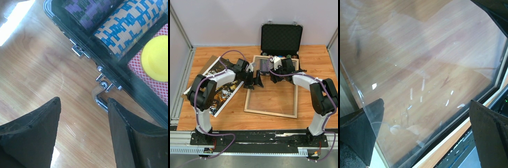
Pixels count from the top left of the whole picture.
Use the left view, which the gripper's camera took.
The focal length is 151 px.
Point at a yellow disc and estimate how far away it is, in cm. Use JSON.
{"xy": [163, 58], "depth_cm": 15.8}
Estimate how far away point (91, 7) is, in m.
0.143
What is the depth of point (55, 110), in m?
0.123
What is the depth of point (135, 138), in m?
0.057
